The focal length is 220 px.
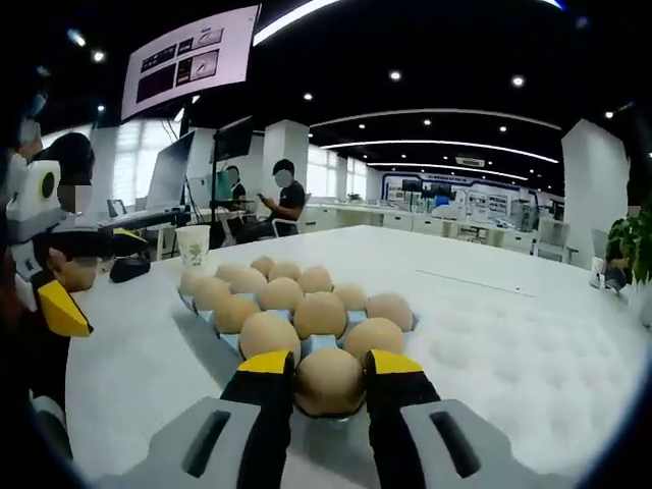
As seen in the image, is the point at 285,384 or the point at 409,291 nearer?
the point at 285,384

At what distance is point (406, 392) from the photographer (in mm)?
63

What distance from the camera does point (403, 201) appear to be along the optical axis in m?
5.694

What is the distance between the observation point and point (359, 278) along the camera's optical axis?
1.221 ft

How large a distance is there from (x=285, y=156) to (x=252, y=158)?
51.23 inches

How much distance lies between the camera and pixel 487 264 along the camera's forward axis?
1.591ft

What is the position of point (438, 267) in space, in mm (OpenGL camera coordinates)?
(250, -34, -449)

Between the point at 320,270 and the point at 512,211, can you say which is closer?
the point at 320,270

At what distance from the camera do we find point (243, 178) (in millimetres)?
4735

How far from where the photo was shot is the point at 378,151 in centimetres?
547.7

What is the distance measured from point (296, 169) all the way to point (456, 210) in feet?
10.947

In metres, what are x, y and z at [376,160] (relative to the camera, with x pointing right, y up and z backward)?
(1.345, 2.661, -5.698)

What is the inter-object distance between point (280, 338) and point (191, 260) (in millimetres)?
313

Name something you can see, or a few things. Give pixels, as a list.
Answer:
- blue egg tray (324, 343)
- tabletop (509, 346)

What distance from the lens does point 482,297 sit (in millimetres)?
287

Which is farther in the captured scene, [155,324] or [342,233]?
[342,233]

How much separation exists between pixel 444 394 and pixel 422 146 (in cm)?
616.3

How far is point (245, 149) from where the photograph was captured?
1429 millimetres
